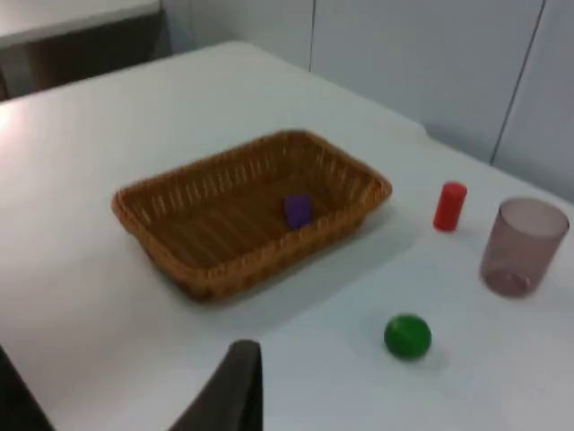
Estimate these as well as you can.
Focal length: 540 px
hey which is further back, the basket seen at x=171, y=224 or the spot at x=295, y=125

the spot at x=295, y=125

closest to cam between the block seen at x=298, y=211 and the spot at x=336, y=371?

the spot at x=336, y=371

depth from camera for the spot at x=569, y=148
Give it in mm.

about 770 millimetres

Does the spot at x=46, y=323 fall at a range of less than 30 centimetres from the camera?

no

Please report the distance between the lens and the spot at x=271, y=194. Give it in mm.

about 734 millimetres

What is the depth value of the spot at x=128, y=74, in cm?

about 103.6 centimetres

